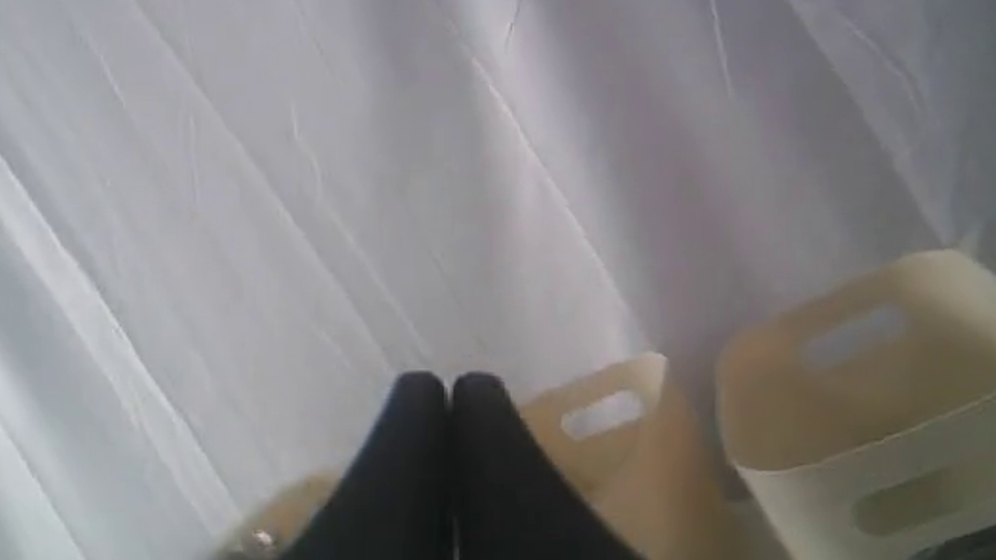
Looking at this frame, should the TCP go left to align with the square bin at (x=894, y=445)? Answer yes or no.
No
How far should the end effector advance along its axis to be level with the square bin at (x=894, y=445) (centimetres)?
30.3cm in the pointing direction.
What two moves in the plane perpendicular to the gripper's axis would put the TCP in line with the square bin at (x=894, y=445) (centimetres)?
Go 24.2cm to the right and 21.5cm down.
